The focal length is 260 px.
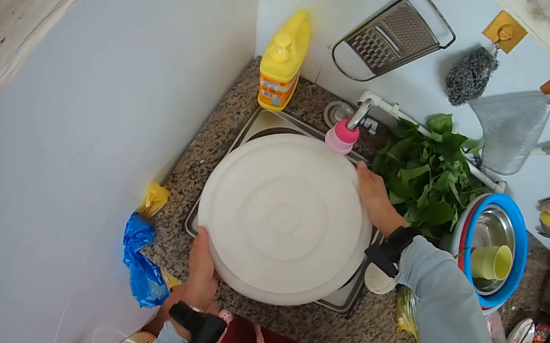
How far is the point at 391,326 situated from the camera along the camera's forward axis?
0.508m

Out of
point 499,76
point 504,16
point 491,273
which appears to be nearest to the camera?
point 504,16

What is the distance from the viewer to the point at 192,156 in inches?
22.35

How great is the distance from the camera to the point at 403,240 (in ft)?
1.226

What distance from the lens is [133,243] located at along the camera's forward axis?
49.1cm

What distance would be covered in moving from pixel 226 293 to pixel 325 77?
0.546 meters

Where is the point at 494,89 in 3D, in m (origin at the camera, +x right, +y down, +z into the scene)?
(0.381, -0.140, 0.320)

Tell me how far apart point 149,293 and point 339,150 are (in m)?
0.548

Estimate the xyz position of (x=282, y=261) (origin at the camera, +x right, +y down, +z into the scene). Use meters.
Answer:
(0.012, 0.156, 0.437)

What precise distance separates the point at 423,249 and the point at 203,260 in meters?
0.364

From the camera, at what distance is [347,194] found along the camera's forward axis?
46.2cm

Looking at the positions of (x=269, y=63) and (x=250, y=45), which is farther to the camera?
(x=250, y=45)

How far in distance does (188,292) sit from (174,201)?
0.219 m

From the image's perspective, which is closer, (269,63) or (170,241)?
(269,63)

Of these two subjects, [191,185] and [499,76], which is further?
[191,185]

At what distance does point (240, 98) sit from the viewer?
0.616 meters

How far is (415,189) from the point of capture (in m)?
0.510

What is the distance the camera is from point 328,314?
0.509 metres

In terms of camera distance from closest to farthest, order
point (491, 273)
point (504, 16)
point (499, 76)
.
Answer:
point (504, 16) < point (499, 76) < point (491, 273)

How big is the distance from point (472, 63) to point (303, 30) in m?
0.316

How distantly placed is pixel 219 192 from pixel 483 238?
689 mm

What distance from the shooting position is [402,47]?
0.394 meters

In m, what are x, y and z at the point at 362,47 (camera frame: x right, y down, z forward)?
(0.172, -0.246, 0.459)
